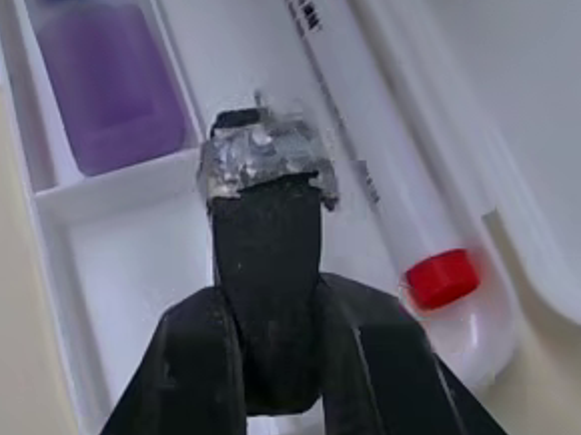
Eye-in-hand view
Which one is farther, camera-wise: the spot at pixel (x=295, y=337) or the spot at pixel (x=411, y=89)? The spot at pixel (x=411, y=89).
the camera and the red marker @ (x=351, y=123) less than 30 centimetres apart? (yes/no) Yes.
If you measured straight from the spot at pixel (x=533, y=201) to the red marker @ (x=351, y=123) with a ruler, what would you get? 4.2 centimetres.
how far is the spot at pixel (x=159, y=35) from the spot at pixel (x=495, y=297) in real life 9.6 centimetres.
What distance separates the spot at pixel (x=533, y=201) from the camera? 17.4 centimetres.
